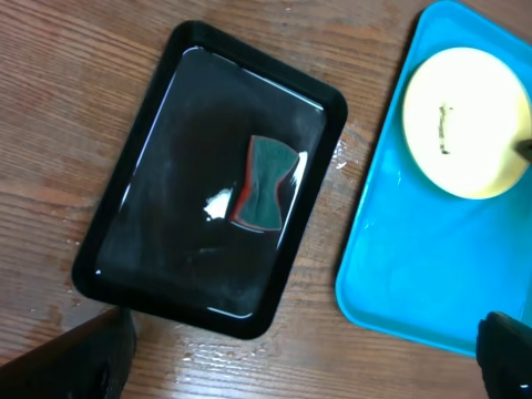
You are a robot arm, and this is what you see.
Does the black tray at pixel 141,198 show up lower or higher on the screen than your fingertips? higher
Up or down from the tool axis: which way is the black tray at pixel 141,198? down
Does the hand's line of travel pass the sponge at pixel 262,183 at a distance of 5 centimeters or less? no
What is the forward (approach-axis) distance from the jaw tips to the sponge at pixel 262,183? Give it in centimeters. 28.3 centimeters
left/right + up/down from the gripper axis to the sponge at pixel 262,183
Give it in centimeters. 4.8 centimeters left and 8.1 centimeters down
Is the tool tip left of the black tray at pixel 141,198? no
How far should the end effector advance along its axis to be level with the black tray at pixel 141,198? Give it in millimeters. 247 millimeters
